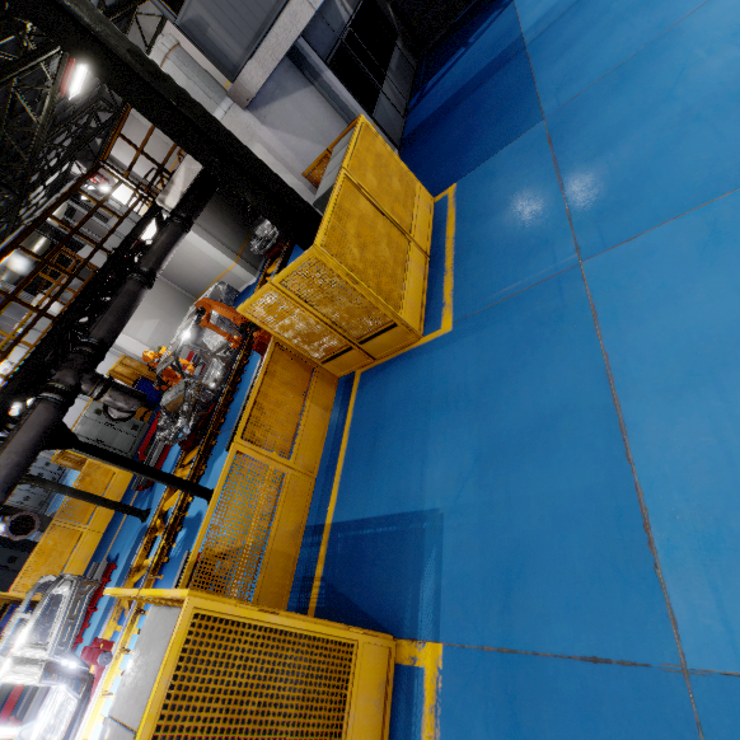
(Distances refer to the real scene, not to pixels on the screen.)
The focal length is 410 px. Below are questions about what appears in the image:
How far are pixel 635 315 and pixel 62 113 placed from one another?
23.5 meters

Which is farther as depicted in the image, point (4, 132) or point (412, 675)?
point (4, 132)

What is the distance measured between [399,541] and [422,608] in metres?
0.77

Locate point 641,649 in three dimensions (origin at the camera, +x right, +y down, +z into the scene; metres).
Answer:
(1.87, 1.92, 2.82)

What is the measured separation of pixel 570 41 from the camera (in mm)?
7973

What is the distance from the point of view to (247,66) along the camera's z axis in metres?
7.41

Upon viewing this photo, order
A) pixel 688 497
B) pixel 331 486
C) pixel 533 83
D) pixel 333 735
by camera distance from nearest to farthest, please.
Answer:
1. pixel 688 497
2. pixel 333 735
3. pixel 331 486
4. pixel 533 83

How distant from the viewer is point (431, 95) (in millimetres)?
12673

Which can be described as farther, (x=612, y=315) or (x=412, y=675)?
(x=612, y=315)

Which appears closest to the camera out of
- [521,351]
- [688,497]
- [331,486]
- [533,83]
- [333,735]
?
[688,497]

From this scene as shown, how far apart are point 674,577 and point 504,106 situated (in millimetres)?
9237

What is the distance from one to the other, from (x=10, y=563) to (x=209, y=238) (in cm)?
1462

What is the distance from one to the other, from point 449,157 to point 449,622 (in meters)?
9.18

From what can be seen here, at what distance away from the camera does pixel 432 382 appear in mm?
5751

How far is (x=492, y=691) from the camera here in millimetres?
3342

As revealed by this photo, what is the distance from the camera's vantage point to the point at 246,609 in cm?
324

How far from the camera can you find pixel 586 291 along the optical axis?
4.63 m

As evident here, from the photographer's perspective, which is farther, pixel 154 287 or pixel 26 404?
pixel 154 287

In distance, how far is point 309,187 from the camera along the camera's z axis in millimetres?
8885

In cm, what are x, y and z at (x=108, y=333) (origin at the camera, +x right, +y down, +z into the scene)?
(-500, -71, 789)

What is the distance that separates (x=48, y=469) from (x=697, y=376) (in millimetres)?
32181

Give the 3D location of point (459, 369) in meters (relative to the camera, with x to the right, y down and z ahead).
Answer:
(1.22, -0.02, 5.49)

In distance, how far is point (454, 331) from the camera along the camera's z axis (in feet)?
19.6
